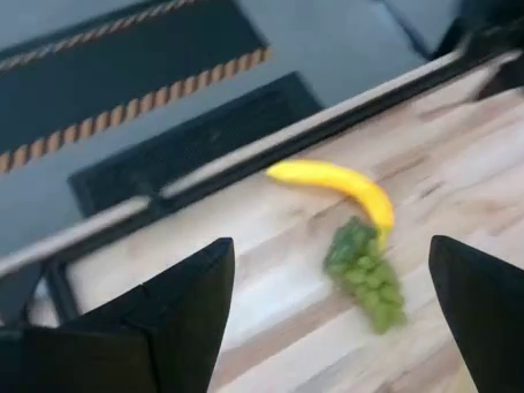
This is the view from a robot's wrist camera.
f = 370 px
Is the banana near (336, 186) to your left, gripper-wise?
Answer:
Nope
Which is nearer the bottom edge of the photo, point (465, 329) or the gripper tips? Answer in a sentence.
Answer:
Point (465, 329) is nearer the bottom of the photo than the gripper tips.
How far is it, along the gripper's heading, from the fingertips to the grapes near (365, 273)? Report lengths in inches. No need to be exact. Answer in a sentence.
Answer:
The grapes near (365, 273) lies ahead of the gripper tips, along the gripper axis, by 12 inches.
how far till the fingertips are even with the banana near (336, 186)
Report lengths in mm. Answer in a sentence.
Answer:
Only counting the approach direction, the banana near (336, 186) is forward of the fingertip plane by 395 millimetres.
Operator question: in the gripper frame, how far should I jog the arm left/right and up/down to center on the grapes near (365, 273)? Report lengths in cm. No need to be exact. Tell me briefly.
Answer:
Move 7 centimetres right and 20 centimetres down.
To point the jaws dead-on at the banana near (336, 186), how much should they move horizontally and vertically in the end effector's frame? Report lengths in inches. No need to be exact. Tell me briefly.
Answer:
Move 2 inches right and 5 inches down.
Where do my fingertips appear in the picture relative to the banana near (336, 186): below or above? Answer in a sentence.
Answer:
The fingertips appear below the banana near (336, 186) in the picture.
